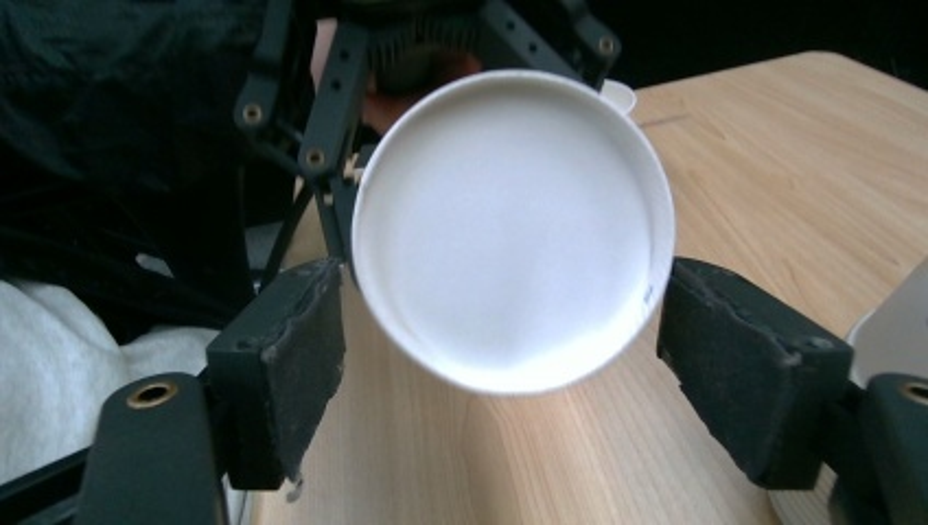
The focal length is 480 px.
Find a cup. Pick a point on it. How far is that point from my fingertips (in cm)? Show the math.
Where the fingertips would meet: pixel (500, 289), depth ≈ 11.2 cm
Cup: pixel (513, 224), depth ≈ 11.7 cm
Forward = object depth - fingertip depth = 11.7 - 11.2 = 0.5 cm
Right of the fingertips ≈ 0.3 cm
Down from the fingertips ≈ -1.6 cm
Distance = √(forward² + right² + down²) = √(0.5² + 0.3² + (-1.6)²) = 1.7 cm
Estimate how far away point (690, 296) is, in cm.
8.6
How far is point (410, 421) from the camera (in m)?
0.273
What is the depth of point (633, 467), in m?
0.237
